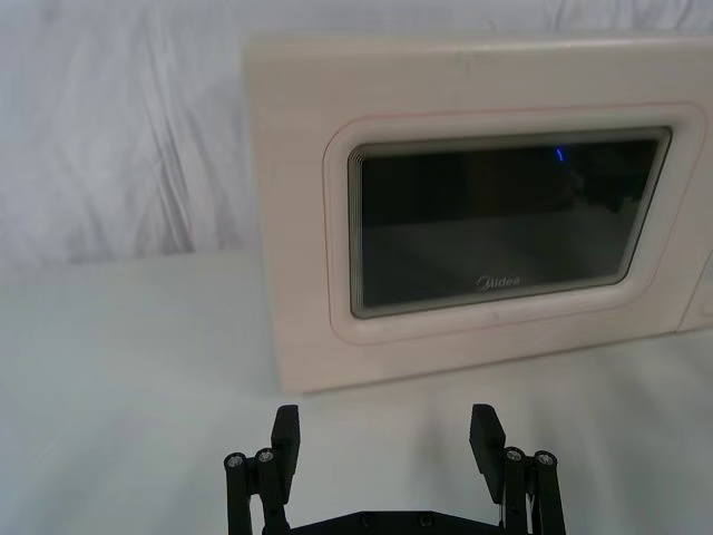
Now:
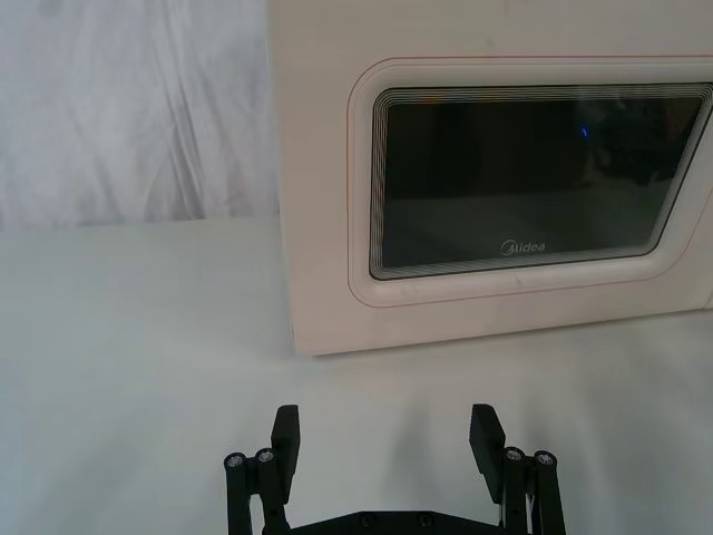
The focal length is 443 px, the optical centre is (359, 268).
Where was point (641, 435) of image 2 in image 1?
[617, 461]
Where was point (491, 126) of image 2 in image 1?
[461, 173]
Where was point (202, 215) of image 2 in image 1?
[191, 248]
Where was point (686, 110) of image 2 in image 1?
[644, 151]
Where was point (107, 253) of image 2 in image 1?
[97, 291]
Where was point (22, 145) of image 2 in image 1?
[12, 186]
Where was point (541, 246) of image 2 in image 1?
[516, 281]
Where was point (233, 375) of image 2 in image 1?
[223, 414]
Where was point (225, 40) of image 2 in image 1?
[210, 80]
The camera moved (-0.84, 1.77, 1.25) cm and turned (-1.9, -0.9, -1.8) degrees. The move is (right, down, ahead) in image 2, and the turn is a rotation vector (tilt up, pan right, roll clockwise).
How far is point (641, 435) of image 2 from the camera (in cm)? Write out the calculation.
Match in image 1: (617, 461)
Lens distortion: small
Corrected for the turn = (617, 461) rotated by (1.9, 0.9, 1.8) degrees = (617, 453)
Shift in x = 617 - 641 = -24 px
Pixels from centre = 617 - 359 = 258 px
Depth = (focal length * move right - pixels from centre * move ahead) / shift = (443 * (-0.84) - 258 * 1.25) / (-24) = (-372.12 - 322.5) / (-24) = -694.62 / (-24) = 28.9 cm
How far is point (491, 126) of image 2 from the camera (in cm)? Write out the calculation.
Match in image 1: (461, 173)
Lens distortion: small
Corrected for the turn = (461, 173) rotated by (1.9, 0.9, 1.8) degrees = (472, 161)
Shift in y = 161 - 126 = 35 px
Pixels from centre = 161 - 268 = -107 px
Depth = (focal length * move down - pixels from centre * move ahead) / shift = (443 * 1.77 - (-107) * 1.25) / 35 = (784.11 - (-133.75)) / 35 = 917.86 / 35 = 26.2 cm
